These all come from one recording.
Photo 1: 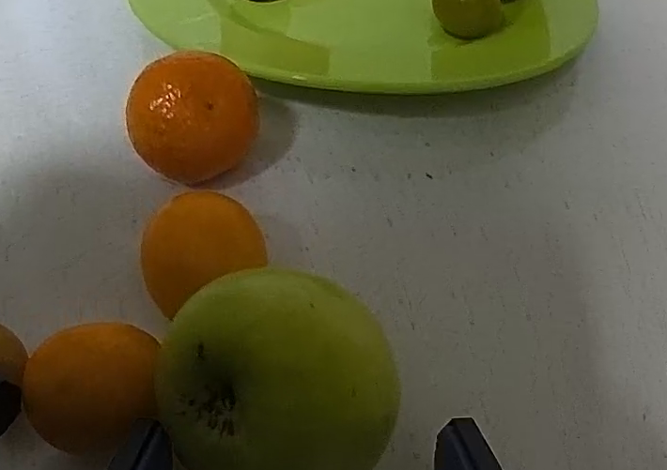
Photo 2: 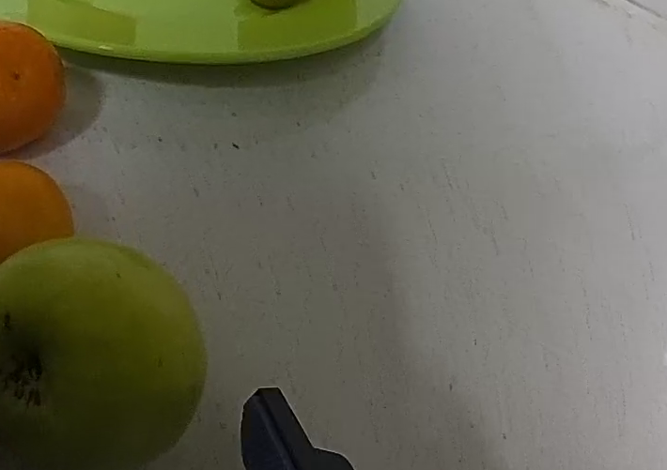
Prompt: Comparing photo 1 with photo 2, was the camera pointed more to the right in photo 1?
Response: no

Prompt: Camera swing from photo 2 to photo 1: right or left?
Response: left

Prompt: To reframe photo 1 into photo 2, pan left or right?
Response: right

